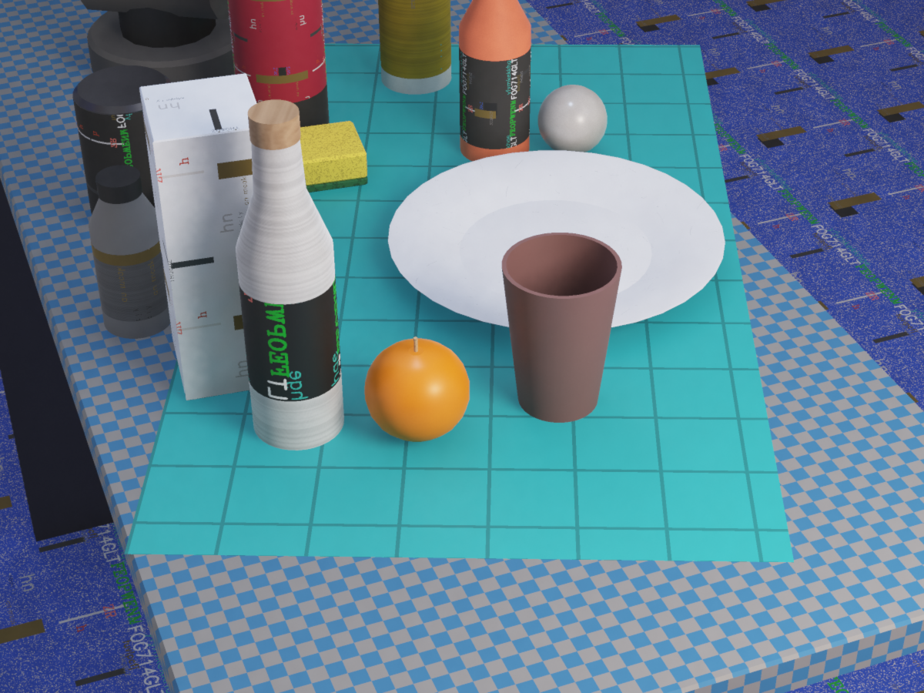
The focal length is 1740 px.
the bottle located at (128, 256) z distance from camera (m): 1.192
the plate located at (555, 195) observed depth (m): 1.374
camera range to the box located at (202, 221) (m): 1.097
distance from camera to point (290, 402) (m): 1.107
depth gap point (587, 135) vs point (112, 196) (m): 0.229
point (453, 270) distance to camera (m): 1.285
